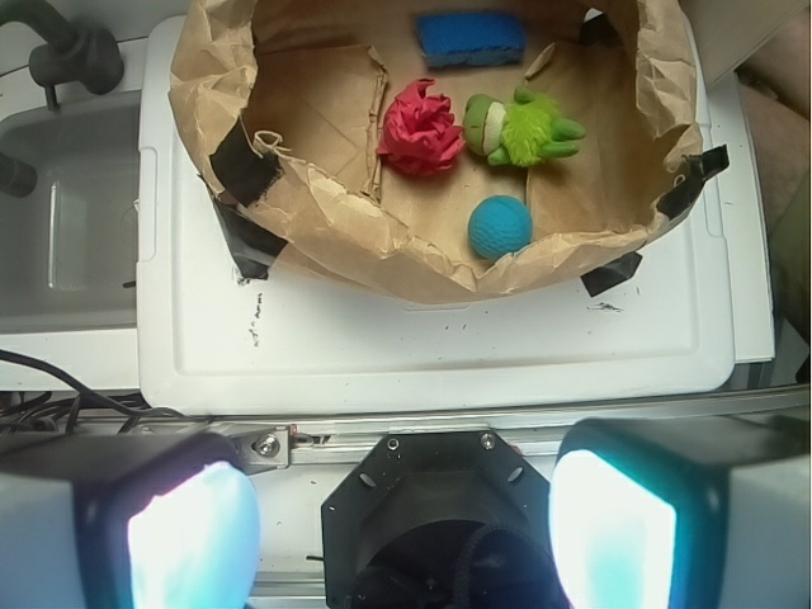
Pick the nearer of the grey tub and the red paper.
The red paper is closer to the camera.

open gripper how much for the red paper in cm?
It measures about 5.0 cm.

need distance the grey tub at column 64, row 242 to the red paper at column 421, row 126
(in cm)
Estimated: 34.4 cm.

